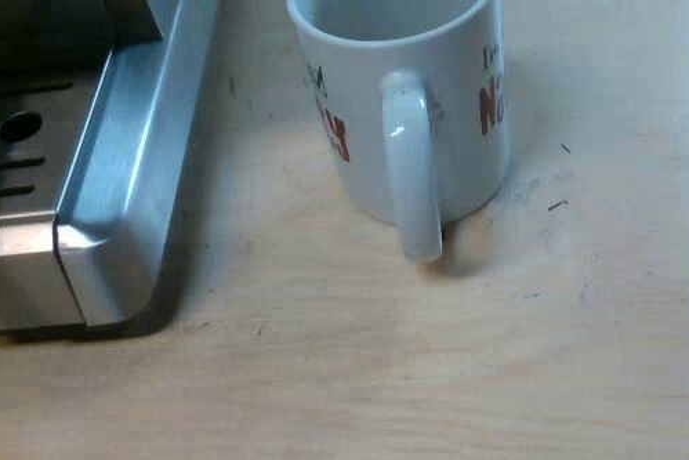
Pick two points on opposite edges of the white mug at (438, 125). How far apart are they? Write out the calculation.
Actual size: about 7.5 cm
Edge pixels: (326, 133), (505, 121)
Size in pixels = sqrt((505 - 326)^2 + (133 - 121)^2) = 179 px
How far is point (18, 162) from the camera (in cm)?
34.2
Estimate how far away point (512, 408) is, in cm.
31.8
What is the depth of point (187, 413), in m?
0.331
